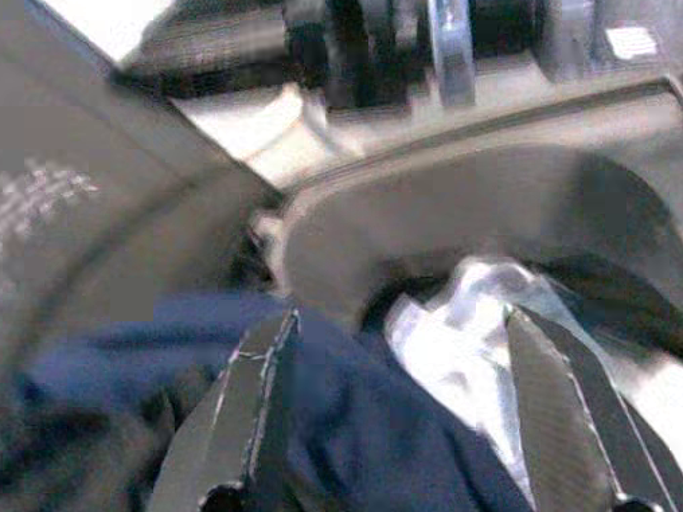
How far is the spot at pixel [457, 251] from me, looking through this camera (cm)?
35.1

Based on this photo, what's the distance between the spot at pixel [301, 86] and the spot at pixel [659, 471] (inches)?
5.1

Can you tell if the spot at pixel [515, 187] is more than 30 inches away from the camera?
No.

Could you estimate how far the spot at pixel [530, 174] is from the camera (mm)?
304

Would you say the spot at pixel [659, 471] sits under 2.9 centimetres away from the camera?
No.

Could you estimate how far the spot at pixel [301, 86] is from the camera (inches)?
6.2

